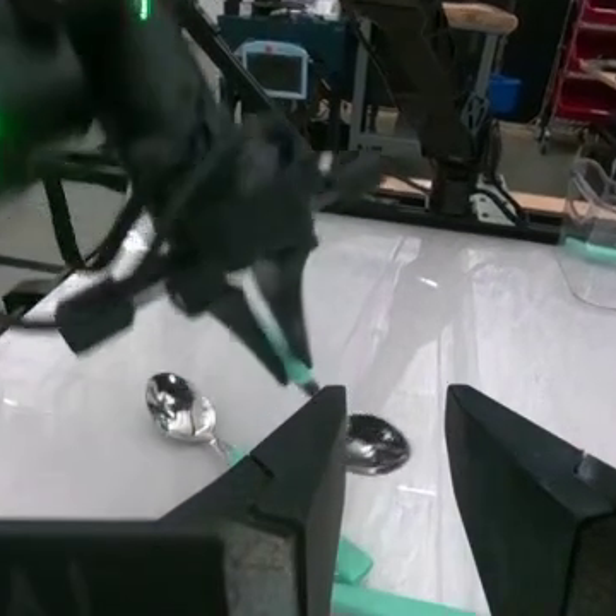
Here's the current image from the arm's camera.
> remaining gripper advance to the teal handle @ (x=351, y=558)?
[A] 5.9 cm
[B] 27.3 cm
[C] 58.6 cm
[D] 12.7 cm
[D]
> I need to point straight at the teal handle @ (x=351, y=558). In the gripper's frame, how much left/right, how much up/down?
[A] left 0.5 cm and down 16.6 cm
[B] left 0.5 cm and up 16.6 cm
[A]
